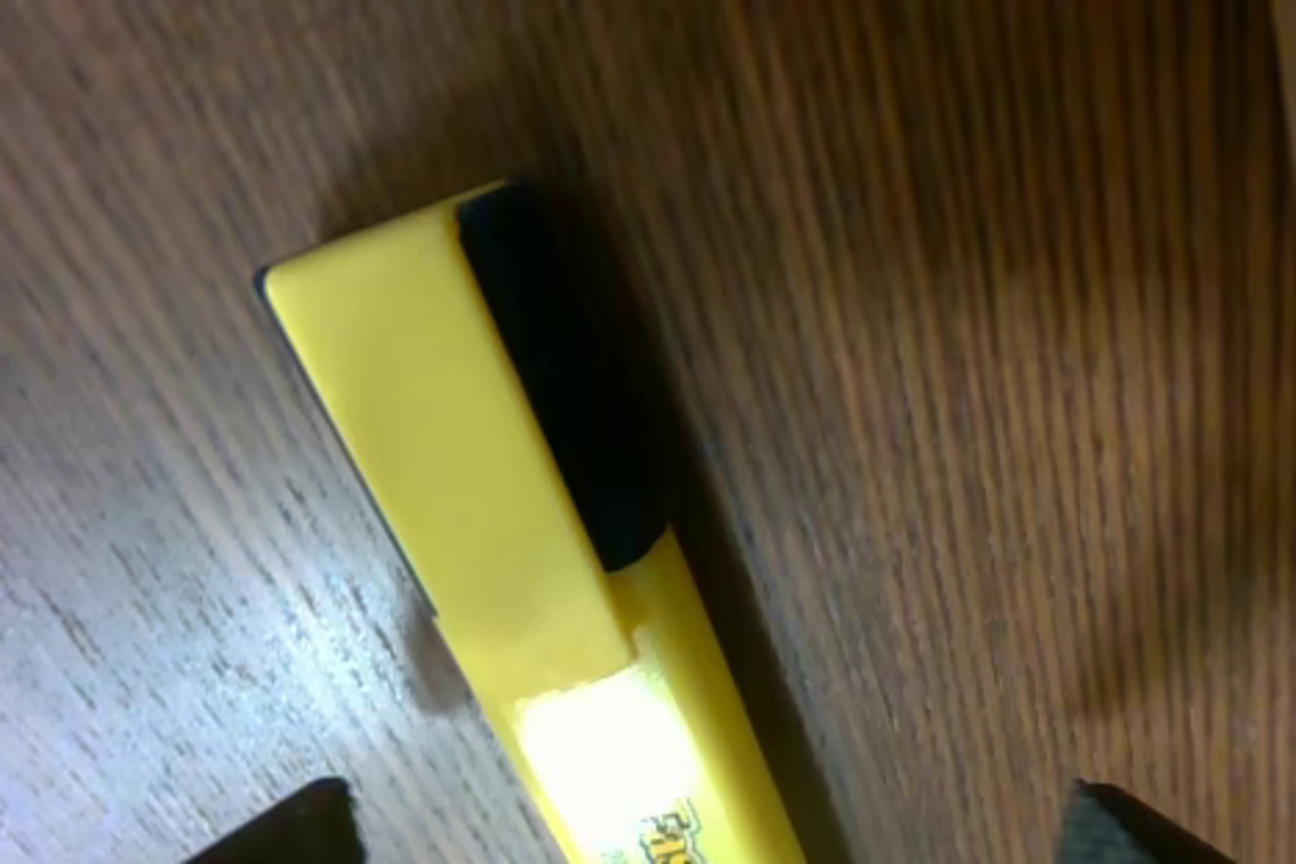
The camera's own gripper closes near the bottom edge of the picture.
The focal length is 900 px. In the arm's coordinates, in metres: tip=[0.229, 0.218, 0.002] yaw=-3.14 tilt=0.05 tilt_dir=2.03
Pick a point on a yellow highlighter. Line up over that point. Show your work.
Yellow highlighter: pixel (433, 317)
Where the gripper would land: (715, 825)
Error right in the image ≈ -0.022 m
Error up in the image ≈ 0.055 m
Image right, in the arm's axes = (cos(yaw), sin(yaw)) = (cos(-3.14), sin(-3.14)) = (-1.000, -0.002)
Image up, in the arm's axes = (-sin(yaw), cos(yaw)) = (0.002, -1.000)
Move = error right * image right + error up * image up = -0.022 * (-1.000, -0.002) + 0.055 * (0.002, -1.000) = (0.022, -0.055) m
Goal = tip + move = (0.229, 0.218) + (0.022, -0.055) = (0.251, 0.163) m
Length of the move = sqrt(0.022^2 + (-0.055)^2) = 0.059 m
Lined up already (within 0.02 m)? 0.059 >= 0.02, so no
